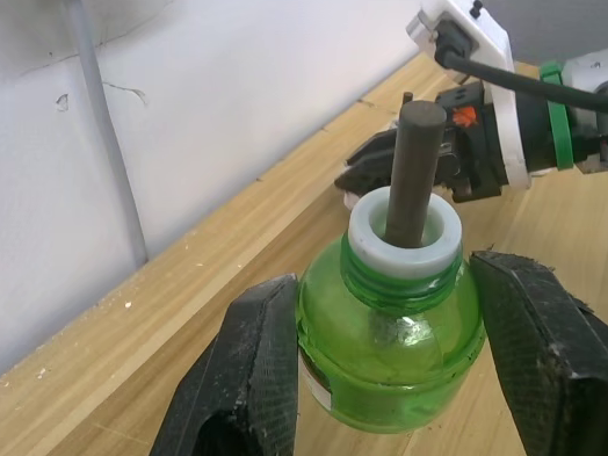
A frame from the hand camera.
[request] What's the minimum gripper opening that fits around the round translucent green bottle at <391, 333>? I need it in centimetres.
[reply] 3.8 centimetres.
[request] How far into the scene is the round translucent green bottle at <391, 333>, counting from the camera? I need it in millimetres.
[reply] 89 millimetres.
